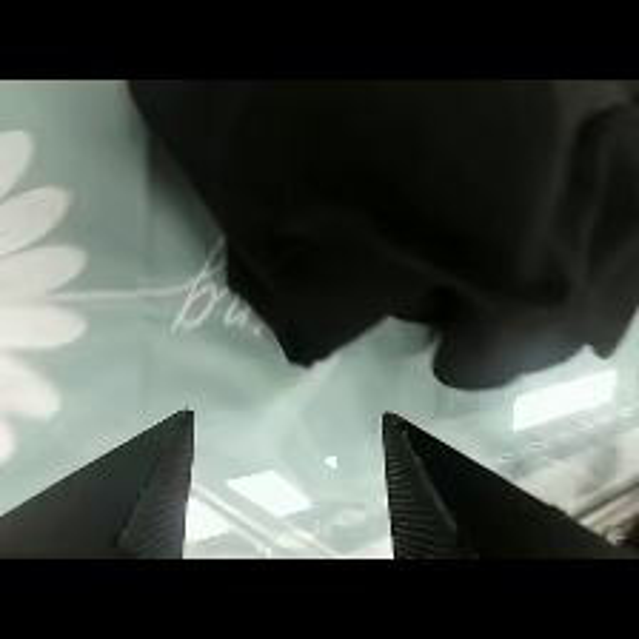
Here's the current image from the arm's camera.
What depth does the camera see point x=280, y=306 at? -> Around 267 mm.
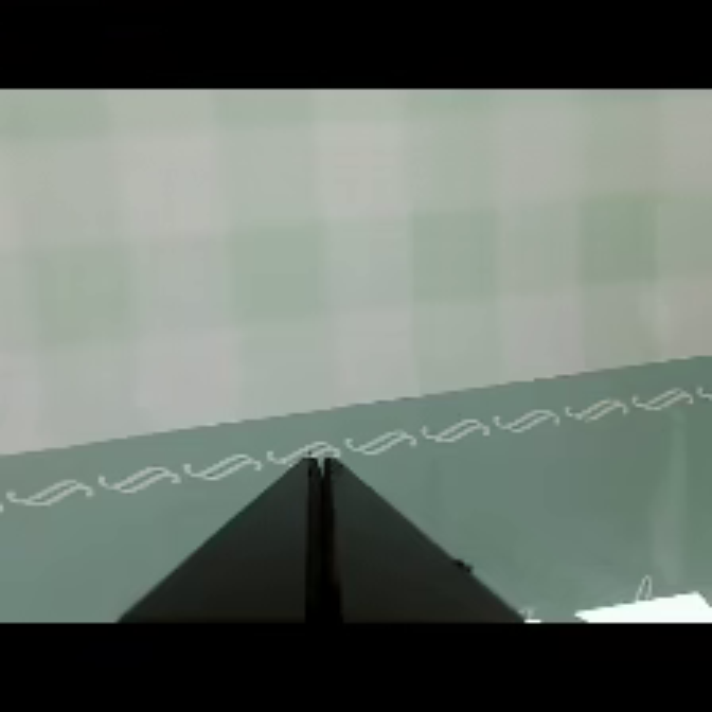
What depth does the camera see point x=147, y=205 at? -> Around 301 mm.
